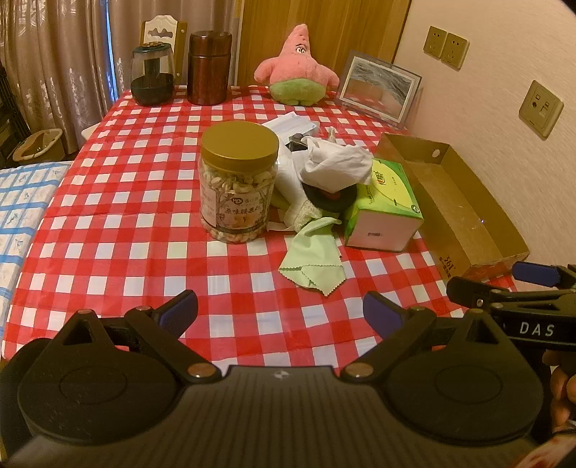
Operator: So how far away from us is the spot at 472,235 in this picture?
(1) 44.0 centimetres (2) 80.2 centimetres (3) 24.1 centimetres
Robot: (1) 44.0 centimetres
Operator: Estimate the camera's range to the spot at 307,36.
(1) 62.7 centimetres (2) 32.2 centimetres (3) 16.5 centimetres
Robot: (1) 62.7 centimetres
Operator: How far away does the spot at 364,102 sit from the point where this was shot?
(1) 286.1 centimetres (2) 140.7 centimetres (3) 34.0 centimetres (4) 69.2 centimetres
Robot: (4) 69.2 centimetres
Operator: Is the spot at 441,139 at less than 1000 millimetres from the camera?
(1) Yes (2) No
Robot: (1) Yes
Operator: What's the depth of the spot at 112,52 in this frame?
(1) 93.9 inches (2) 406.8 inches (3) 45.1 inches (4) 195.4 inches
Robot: (3) 45.1 inches
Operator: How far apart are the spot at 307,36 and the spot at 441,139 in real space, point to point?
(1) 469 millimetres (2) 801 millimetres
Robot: (1) 469 millimetres
